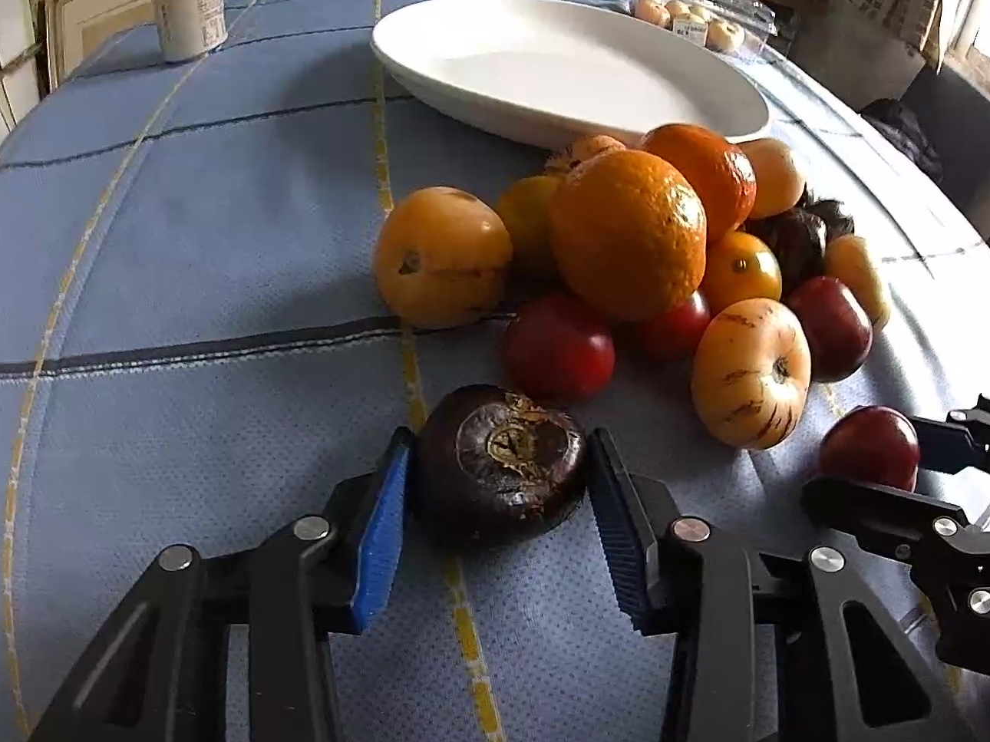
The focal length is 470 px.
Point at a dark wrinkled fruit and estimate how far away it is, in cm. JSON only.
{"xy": [499, 474], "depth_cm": 10.5}
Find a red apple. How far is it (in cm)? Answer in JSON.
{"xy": [827, 308], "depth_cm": 14.2}
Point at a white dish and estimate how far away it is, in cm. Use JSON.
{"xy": [541, 72], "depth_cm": 28.8}
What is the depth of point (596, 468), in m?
0.11
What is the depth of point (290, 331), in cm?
14.7
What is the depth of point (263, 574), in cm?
6.1
